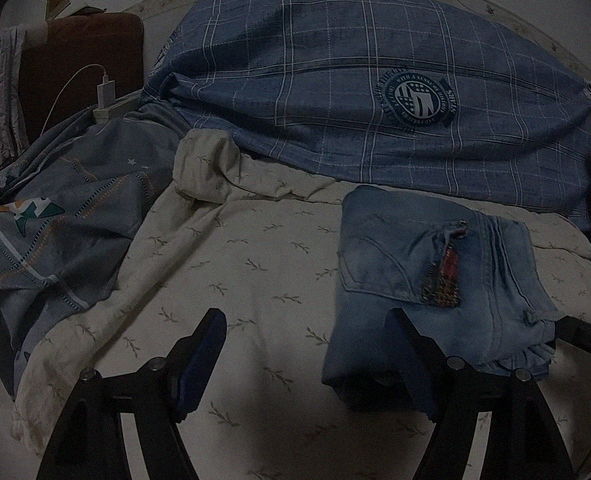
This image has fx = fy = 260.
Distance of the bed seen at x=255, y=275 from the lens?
250 millimeters
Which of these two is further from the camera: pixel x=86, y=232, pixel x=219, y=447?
pixel x=86, y=232
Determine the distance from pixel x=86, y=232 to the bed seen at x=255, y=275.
203 millimeters
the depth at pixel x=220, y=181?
350 millimeters
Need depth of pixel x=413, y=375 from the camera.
75 millimeters
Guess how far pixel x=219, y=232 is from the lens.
308 millimeters
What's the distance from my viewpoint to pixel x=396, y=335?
97 millimeters
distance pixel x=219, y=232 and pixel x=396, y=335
256 millimeters
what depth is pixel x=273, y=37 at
380 millimeters
